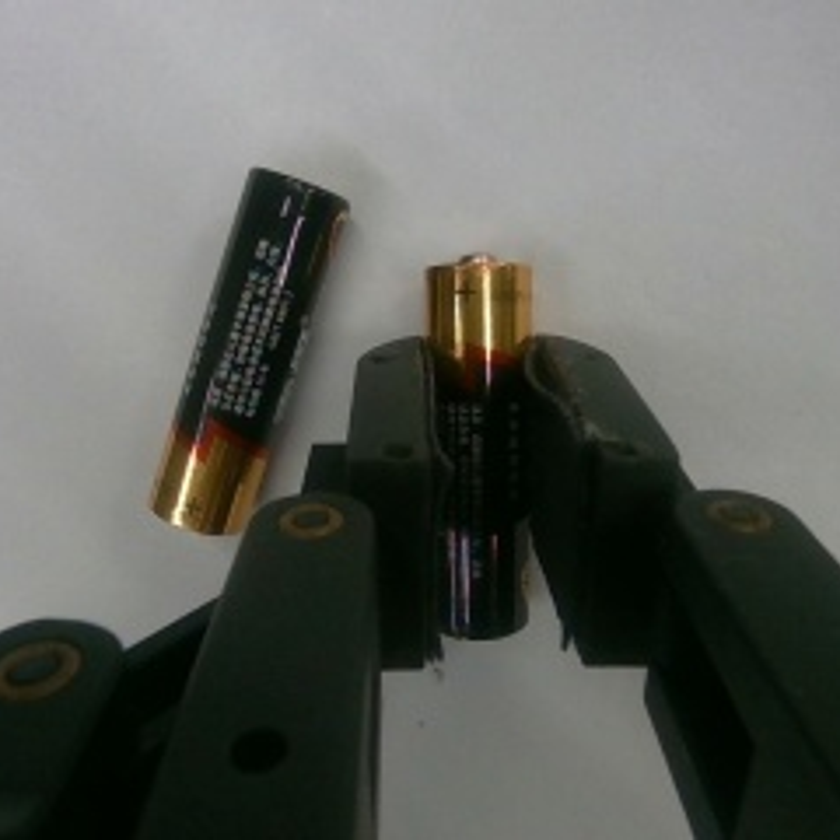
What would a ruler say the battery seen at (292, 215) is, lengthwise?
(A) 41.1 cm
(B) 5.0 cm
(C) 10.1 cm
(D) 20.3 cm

B

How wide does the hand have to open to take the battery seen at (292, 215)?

1.4 cm

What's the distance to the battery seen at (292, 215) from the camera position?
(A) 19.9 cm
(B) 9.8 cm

B

